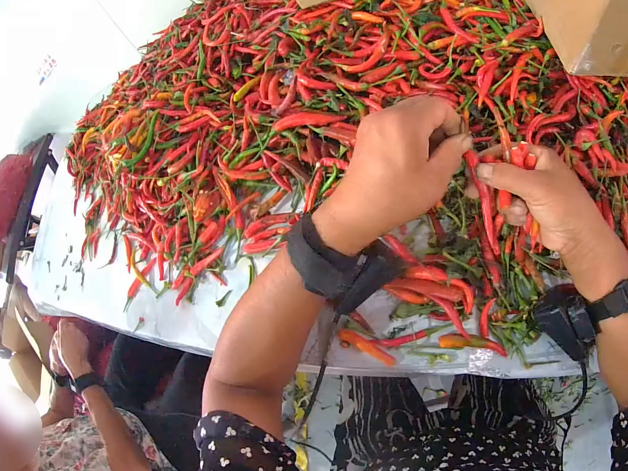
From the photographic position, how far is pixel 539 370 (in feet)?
0.725

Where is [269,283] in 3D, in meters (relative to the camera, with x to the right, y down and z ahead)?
(-0.035, 0.036, 0.246)

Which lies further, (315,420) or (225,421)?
(315,420)

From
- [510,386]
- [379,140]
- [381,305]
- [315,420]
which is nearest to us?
[379,140]

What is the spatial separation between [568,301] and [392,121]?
0.679ft

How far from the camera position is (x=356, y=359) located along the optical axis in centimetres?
28.3

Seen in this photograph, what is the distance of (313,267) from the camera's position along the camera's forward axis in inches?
8.93

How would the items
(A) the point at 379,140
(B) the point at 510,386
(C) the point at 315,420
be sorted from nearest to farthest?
1. (A) the point at 379,140
2. (B) the point at 510,386
3. (C) the point at 315,420

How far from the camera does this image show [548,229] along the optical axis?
19.4 centimetres

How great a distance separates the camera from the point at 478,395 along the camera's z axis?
40.0cm

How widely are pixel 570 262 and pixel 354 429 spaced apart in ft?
1.330

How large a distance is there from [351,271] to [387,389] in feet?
1.068

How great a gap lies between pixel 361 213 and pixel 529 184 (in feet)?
0.404

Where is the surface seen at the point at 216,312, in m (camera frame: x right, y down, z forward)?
(-0.121, 0.088, 0.359)

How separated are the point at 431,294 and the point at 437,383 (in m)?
0.774

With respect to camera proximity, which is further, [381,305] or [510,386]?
[510,386]

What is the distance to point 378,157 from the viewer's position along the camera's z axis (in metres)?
0.199

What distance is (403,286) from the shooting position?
27.9 centimetres

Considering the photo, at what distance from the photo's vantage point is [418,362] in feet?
0.859

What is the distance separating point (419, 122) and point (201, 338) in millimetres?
334

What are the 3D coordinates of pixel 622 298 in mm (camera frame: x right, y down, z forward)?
(237, 49, 156)

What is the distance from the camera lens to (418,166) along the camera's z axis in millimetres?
191

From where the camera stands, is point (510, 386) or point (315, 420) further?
point (315, 420)
